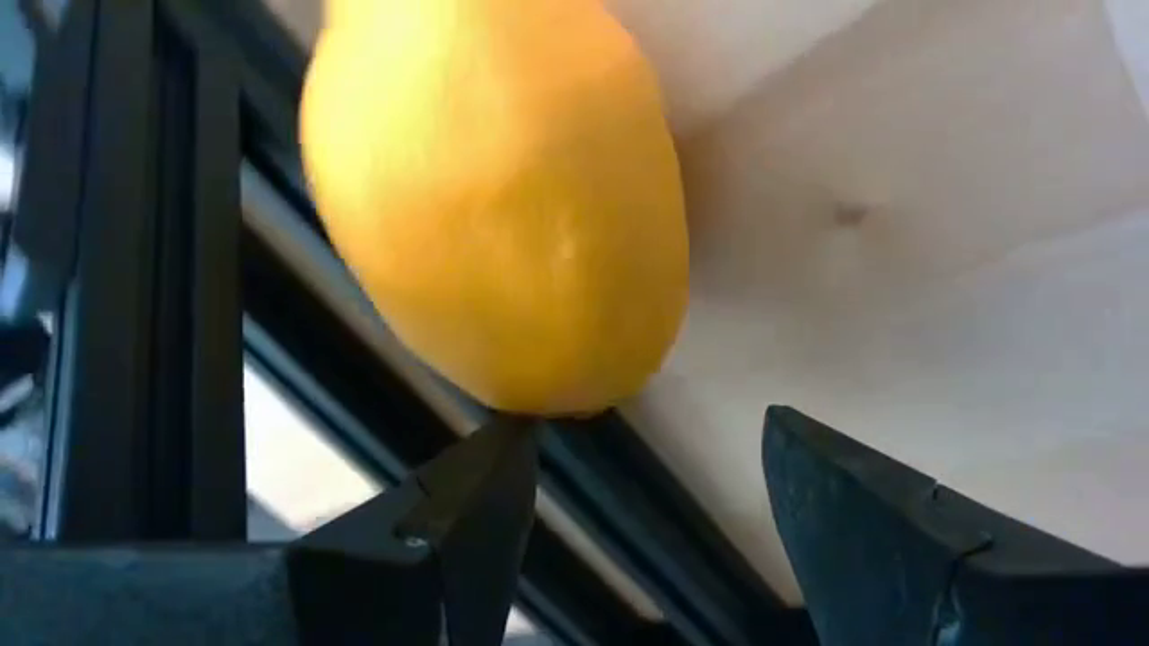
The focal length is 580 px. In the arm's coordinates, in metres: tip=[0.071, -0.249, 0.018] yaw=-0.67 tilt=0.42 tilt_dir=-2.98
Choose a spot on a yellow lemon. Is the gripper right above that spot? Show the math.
Yellow lemon: pixel (494, 198)
Going straight down, the gripper lands at: (671, 309)
Gap right in the image ≈ -0.022 m
Gap up in the image ≈ 0.047 m
Image right, in the arm's axes = (cos(yaw), sin(yaw)) = (cos(-0.67), sin(-0.67)) = (0.784, -0.621)
Image up, in the arm's axes = (-sin(yaw), cos(yaw)) = (0.621, 0.784)
Move = gap right × image right + gap up × image up = -0.022 × (0.784, -0.621) + 0.047 × (0.621, 0.784) = (0.012, 0.051) m
New position = tip + move = (0.071, -0.249) + (0.012, 0.051) = (0.083, -0.198) m
Distance to move = √(0.012² + 0.051²) = 0.052 m
Lined up (within 0.02 m)? 0.052 ≥ 0.02, so no
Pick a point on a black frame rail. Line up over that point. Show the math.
Black frame rail: pixel (144, 271)
Going straight down, the gripper lands at: (671, 309)
Gap right in the image ≈ -0.074 m
Gap up in the image ≈ 0.035 m
Image right, in the arm's axes = (cos(yaw), sin(yaw)) = (cos(-0.67), sin(-0.67)) = (0.784, -0.621)
Image up, in the arm's axes = (-sin(yaw), cos(yaw)) = (0.621, 0.784)
Move = gap right × image right + gap up × image up = -0.074 × (0.784, -0.621) + 0.035 × (0.621, 0.784) = (-0.036, 0.073) m
New position = tip + move = (0.071, -0.249) + (-0.036, 0.073) = (0.035, -0.176) m
Distance to move = √((-0.036)² + 0.073²) = 0.081 m
Already lined up (within 0.02 m)? 0.081 ≥ 0.02, so no
